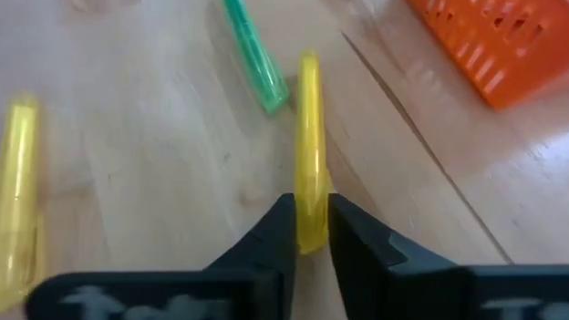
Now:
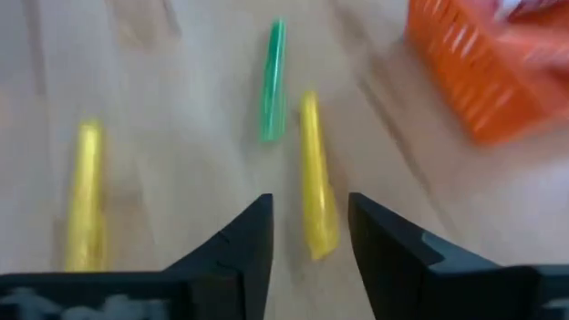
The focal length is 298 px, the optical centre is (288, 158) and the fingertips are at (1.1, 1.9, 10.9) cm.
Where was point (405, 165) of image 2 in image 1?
[414, 137]
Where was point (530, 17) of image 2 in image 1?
out of view
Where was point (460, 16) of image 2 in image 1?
out of view
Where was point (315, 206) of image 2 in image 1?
[310, 195]
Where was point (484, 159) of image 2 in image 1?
[497, 124]
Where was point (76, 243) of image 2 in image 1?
[1, 250]
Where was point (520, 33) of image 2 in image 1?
out of view
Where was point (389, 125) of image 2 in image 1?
[387, 92]
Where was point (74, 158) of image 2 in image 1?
[3, 140]
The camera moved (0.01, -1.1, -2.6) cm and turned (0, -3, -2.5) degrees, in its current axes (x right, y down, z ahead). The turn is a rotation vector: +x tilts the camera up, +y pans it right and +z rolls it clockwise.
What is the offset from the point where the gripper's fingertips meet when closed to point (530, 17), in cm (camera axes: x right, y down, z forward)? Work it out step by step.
In image 1: out of view, so can't triangulate
Depth ~ 17.5 cm
Right of the camera ~ 14.4 cm
Down from the camera ~ -8.4 cm
From the fingertips = (right, down, depth) - fingertips = (14.4, -8.4, 17.5) - (1.1, 1.9, 10.9) = (13.3, -10.3, 6.6) cm
Between the fingers? no
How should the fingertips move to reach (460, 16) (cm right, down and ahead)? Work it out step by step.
In image 1: out of view, so can't triangulate
Depth ~ 12.6 cm
Right of the camera ~ 7.4 cm
Down from the camera ~ -6.1 cm
From the fingertips = (right, down, depth) - fingertips = (7.4, -6.1, 12.6) - (1.1, 1.9, 10.9) = (6.3, -8.0, 1.7) cm
Between the fingers? no
